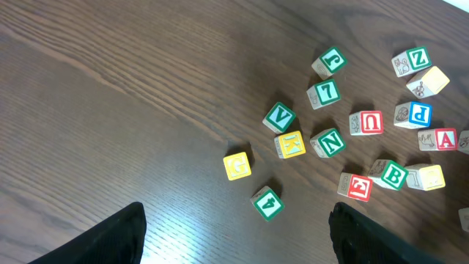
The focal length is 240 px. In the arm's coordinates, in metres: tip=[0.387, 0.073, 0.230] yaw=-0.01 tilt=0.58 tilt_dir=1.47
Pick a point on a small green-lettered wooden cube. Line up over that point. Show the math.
Small green-lettered wooden cube: at (266, 201)
Spot straight below the gripper: (224, 176)
Offset right in the picture: about 0.053 m
Offset up in the picture: about -0.028 m
Picture right, in the arm's axes = (cos(yaw), sin(yaw)) = (cos(-0.01), sin(-0.01)) = (1.000, -0.010)
Picture up, in the arm's axes = (-sin(yaw), cos(yaw)) = (0.010, 1.000)
Move = offset right * picture right + offset up * picture up = 0.053 * (1.000, -0.010) + (-0.028) * (0.010, 1.000) = (0.053, -0.029) m
Goal = tip + move = (0.387, 0.073) + (0.053, -0.029) = (0.440, 0.044) m
Distance to move = sqrt(0.053^2 + (-0.029)^2) = 0.060 m
Lined up before moving (within 0.02 m)? 0.060 >= 0.02, so no
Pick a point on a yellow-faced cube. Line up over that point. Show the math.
Yellow-faced cube: at (237, 162)
Spot straight below the gripper: (224, 176)
Offset right in the picture: about 0.015 m
Offset up in the picture: about 0.020 m
Picture right, in the arm's axes = (cos(yaw), sin(yaw)) = (cos(-0.01), sin(-0.01)) = (1.000, -0.010)
Picture up, in the arm's axes = (-sin(yaw), cos(yaw)) = (0.010, 1.000)
Move = offset right * picture right + offset up * picture up = 0.015 * (1.000, -0.010) + 0.020 * (0.010, 1.000) = (0.015, 0.020) m
Goal = tip + move = (0.387, 0.073) + (0.015, 0.020) = (0.402, 0.093) m
Distance to move = sqrt(0.015^2 + 0.020^2) = 0.025 m
Lined up before moving (within 0.02 m)? 0.025 >= 0.02, so no
